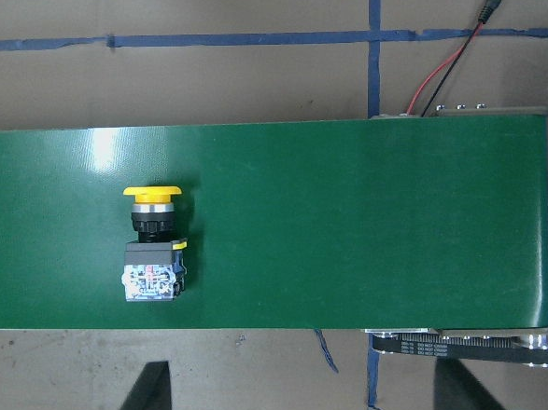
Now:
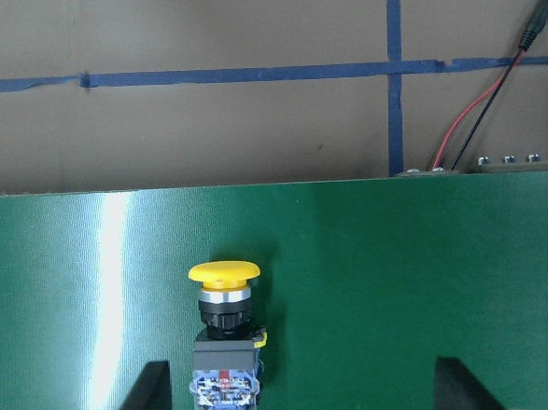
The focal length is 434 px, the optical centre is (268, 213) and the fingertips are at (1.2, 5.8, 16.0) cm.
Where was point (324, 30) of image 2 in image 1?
[315, 3]
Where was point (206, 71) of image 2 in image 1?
[215, 35]
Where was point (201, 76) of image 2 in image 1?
[210, 40]
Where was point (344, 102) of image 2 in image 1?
[331, 64]
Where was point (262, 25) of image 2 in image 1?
out of view
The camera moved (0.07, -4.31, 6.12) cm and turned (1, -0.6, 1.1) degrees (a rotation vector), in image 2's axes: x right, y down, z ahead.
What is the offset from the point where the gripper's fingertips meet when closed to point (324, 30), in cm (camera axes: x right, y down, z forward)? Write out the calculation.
Same point in image 1: (315, 3)
Lens distortion: small
With the camera's turn undone = (315, 3) rotated by (-1, 0.6, -1.1) degrees = (315, 11)
Disparity in y = 11 - 30 = -19 px
Pixels from centre = 11 - 213 = -202 px
Depth = (focal length · move down - pixels from centre · move ahead) / disparity = (434 · (-4.31) - (-202) · 6.12) / (-19) = (-1870.54 - (-1236.24)) / (-19) = -634.3 / (-19) = 33.4 cm
Right of the camera = (x - centre x) · depth / focal length = (324 - 268) · 33.4 / 434 = 4.3 cm
Down from the camera = (y - centre y) · depth / focal length = (30 - 213) · 33.4 / 434 = -14.1 cm
From the fingertips = (right, down, depth) - fingertips = (4.3, -14.1, 33.4) - (1.2, 5.8, 16.0) = (3.1, -19.9, 17.4) cm
If I closed now, would that point be between the fingertips? no
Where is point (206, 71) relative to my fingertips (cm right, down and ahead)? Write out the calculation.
Same point in image 1: (215, 35)
Lens distortion: small
With the camera's turn undone = (215, 35) rotated by (-1, 0.6, -1.1) degrees = (217, 45)
Disparity in y = 45 - 71 = -26 px
Pixels from centre = 45 - 213 = -168 px
Depth = (focal length · move down - pixels from centre · move ahead) / disparity = (434 · (-4.31) - (-168) · 6.12) / (-26) = (-1870.54 - (-1028.16)) / (-26) = -842.38 / (-26) = 32.4 cm
Right of the camera = (x - centre x) · depth / focal length = (206 - 268) · 32.4 / 434 = -4.6 cm
Down from the camera = (y - centre y) · depth / focal length = (71 - 213) · 32.4 / 434 = -10.6 cm
From the fingertips = (right, down, depth) - fingertips = (-4.6, -10.6, 32.4) - (1.2, 5.8, 16.0) = (-5.8, -16.4, 16.4) cm
If I closed now, would that point be between the fingertips? no
